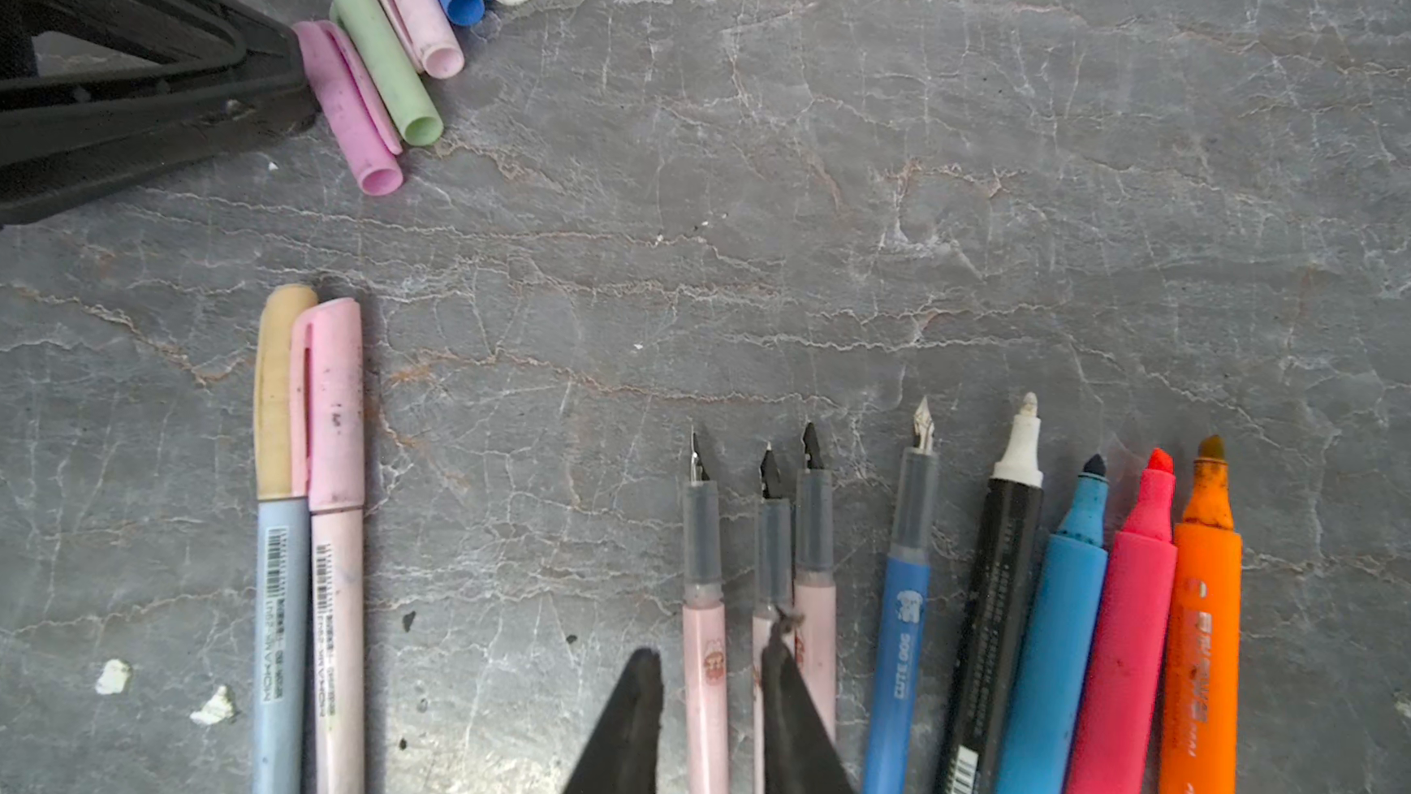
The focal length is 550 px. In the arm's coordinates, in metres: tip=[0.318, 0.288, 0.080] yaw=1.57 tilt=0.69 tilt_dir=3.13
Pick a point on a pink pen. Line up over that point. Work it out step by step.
Pink pen: pixel (705, 616)
Spot straight below the gripper: (702, 618)
Gap right in the picture ≈ 0.001 m
Gap up in the picture ≈ 0.001 m
Picture right, in the arm's axes = (cos(yaw), sin(yaw)) = (cos(1.57), sin(1.57)) = (0.001, 1.000)
Picture up, in the arm's axes = (-sin(yaw), cos(yaw)) = (-1.000, 0.001)
Move = gap right · picture right + gap up · picture up = 0.001 · (0.001, 1.000) + 0.001 · (-1.000, 0.001) = (-0.001, 0.001) m
Goal = tip + move = (0.318, 0.288) + (-0.001, 0.001) = (0.317, 0.289) m
Length of the move = √((-0.001)² + 0.001²) = 0.001 m
Lined up before the move (within 0.02 m)? 0.001 < 0.02, so yes
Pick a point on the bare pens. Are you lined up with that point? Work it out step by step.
Bare pens: pixel (905, 616)
Spot straight below the gripper: (702, 618)
Gap right in the picture ≈ 0.057 m
Gap up in the picture ≈ 0.001 m
Picture right, in the arm's axes = (cos(yaw), sin(yaw)) = (cos(1.57), sin(1.57)) = (0.001, 1.000)
Picture up, in the arm's axes = (-sin(yaw), cos(yaw)) = (-1.000, 0.001)
Move = gap right · picture right + gap up · picture up = 0.057 · (0.001, 1.000) + 0.001 · (-1.000, 0.001) = (-0.001, 0.057) m
Goal = tip + move = (0.318, 0.288) + (-0.001, 0.057) = (0.317, 0.345) m
Length of the move = √((-0.001)² + 0.057²) = 0.057 m
Lined up (within 0.02 m)? 0.057 ≥ 0.02, so no
